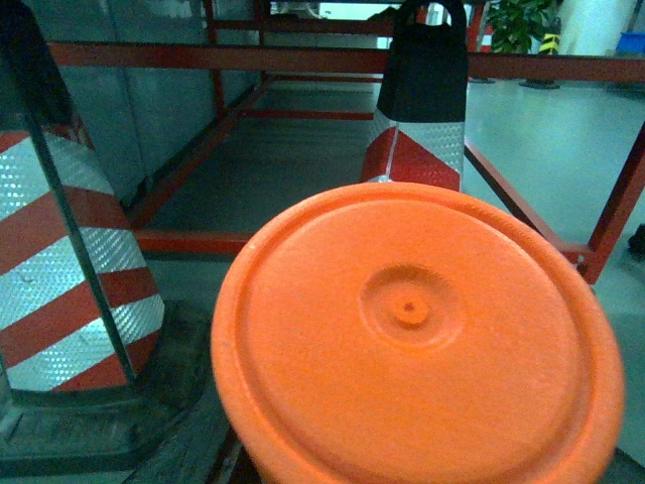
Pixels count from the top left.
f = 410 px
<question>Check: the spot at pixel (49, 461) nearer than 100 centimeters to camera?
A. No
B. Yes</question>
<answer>B</answer>
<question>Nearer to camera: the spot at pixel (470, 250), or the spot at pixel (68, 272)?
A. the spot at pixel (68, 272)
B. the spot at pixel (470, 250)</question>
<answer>B</answer>
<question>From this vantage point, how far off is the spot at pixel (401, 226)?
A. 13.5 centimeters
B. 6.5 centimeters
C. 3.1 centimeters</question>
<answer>B</answer>
